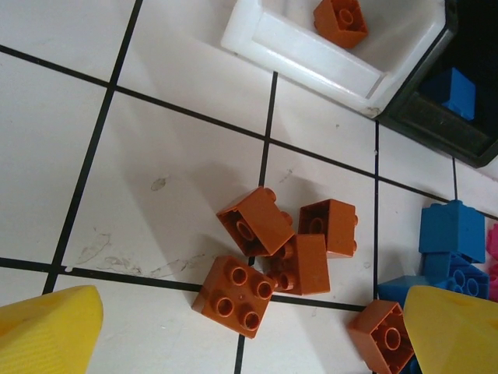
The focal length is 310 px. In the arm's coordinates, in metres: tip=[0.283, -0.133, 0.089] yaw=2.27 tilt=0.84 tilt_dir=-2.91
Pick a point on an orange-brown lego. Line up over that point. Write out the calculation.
Orange-brown lego: at (236, 292)
Where the gripper would land: (182, 289)
Offset right in the image ≈ 0.022 m
Offset up in the image ≈ -0.002 m
Image right, in the arm's axes = (cos(yaw), sin(yaw)) = (cos(2.27), sin(2.27)) = (-0.644, 0.765)
Image up, in the arm's axes = (-sin(yaw), cos(yaw)) = (-0.765, -0.644)
Move = offset right * image right + offset up * image up = 0.022 * (-0.644, 0.765) + (-0.002) * (-0.765, -0.644) = (-0.013, 0.018) m
Target = tip + move = (0.283, -0.133) + (-0.013, 0.018) = (0.270, -0.115) m
Distance to move = sqrt((-0.013)^2 + 0.018^2) = 0.022 m
Already lined up (within 0.02 m)? 0.022 >= 0.02, so no
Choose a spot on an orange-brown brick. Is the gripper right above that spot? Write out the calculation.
Orange-brown brick: at (260, 229)
Where the gripper would land: (182, 289)
Offset right in the image ≈ 0.030 m
Offset up in the image ≈ 0.030 m
Image right, in the arm's axes = (cos(yaw), sin(yaw)) = (cos(2.27), sin(2.27)) = (-0.644, 0.765)
Image up, in the arm's axes = (-sin(yaw), cos(yaw)) = (-0.765, -0.644)
Move = offset right * image right + offset up * image up = 0.030 * (-0.644, 0.765) + 0.030 * (-0.765, -0.644) = (-0.042, 0.004) m
Target = tip + move = (0.283, -0.133) + (-0.042, 0.004) = (0.241, -0.129) m
Distance to move = sqrt((-0.042)^2 + 0.004^2) = 0.042 m
Lined up (within 0.02 m)? 0.042 >= 0.02, so no
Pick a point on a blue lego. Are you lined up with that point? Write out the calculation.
Blue lego: at (452, 227)
Where the gripper would land: (182, 289)
Offset right in the image ≈ 0.193 m
Offset up in the image ≈ 0.040 m
Image right, in the arm's axes = (cos(yaw), sin(yaw)) = (cos(2.27), sin(2.27)) = (-0.644, 0.765)
Image up, in the arm's axes = (-sin(yaw), cos(yaw)) = (-0.765, -0.644)
Move = offset right * image right + offset up * image up = 0.193 * (-0.644, 0.765) + 0.040 * (-0.765, -0.644) = (-0.155, 0.122) m
Target = tip + move = (0.283, -0.133) + (-0.155, 0.122) = (0.128, -0.011) m
Distance to move = sqrt((-0.155)^2 + 0.122^2) = 0.197 m
Lined up (within 0.02 m)? 0.197 >= 0.02, so no
